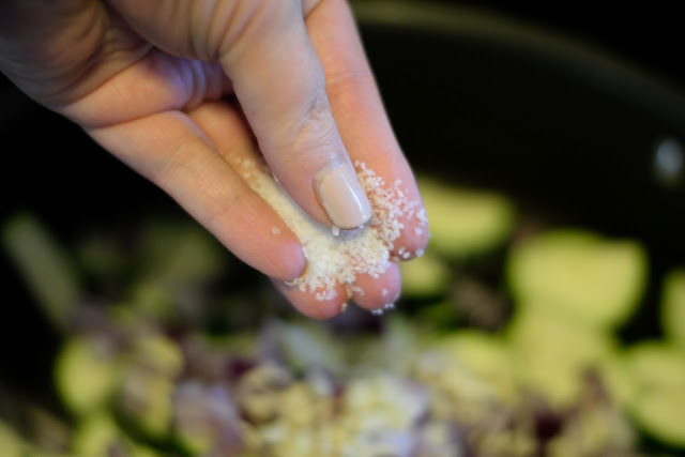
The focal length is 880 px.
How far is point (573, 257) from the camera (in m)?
0.271
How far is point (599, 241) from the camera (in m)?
0.270
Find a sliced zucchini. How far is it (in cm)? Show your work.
Position in the image: (579, 276)
Opposite edges: (506, 267), (644, 284)
Size in the image = √((644 − 506)² + (284 − 267)²) = 139 px
Real size ≈ 4.2 cm
Depth = focal length × real size ÷ size in the image = 880 × 4.2 ÷ 139 = 26.6 cm
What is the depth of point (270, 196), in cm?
18.7
